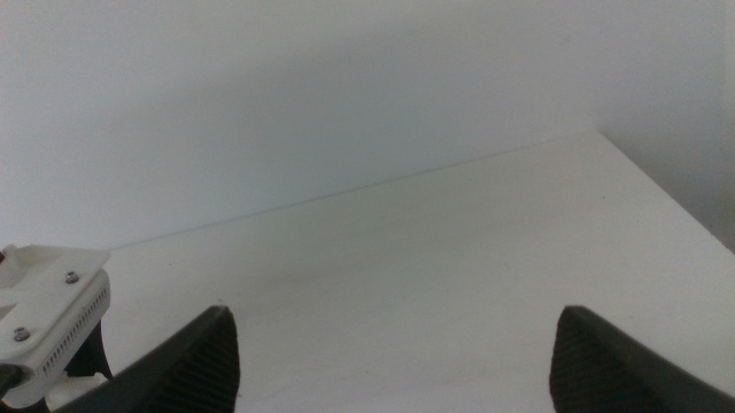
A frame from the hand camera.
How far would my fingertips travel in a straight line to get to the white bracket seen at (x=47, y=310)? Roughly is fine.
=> It's 24 centimeters.
